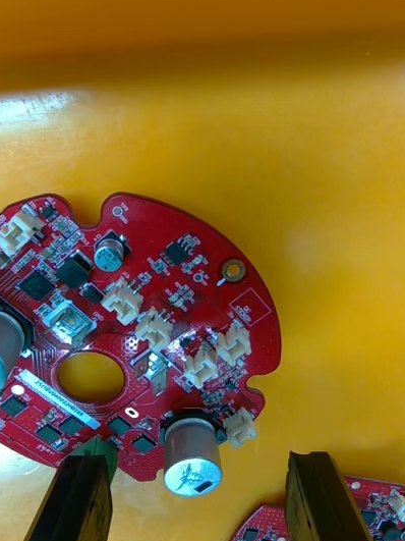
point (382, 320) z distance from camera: 13.3 centimeters
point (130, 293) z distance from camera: 10.1 centimeters
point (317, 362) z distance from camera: 13.4 centimeters
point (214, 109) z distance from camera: 10.1 centimeters
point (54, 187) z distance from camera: 9.9 centimeters
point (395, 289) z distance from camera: 13.0 centimeters
